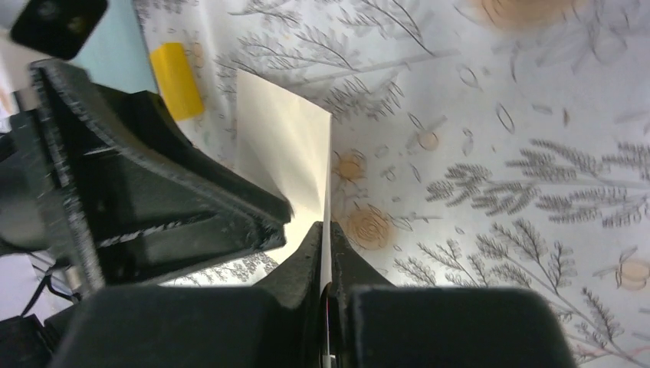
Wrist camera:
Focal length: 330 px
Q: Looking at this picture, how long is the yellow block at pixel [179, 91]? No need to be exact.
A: Roughly 5 cm
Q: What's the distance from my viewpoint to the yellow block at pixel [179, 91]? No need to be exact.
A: Roughly 23 cm
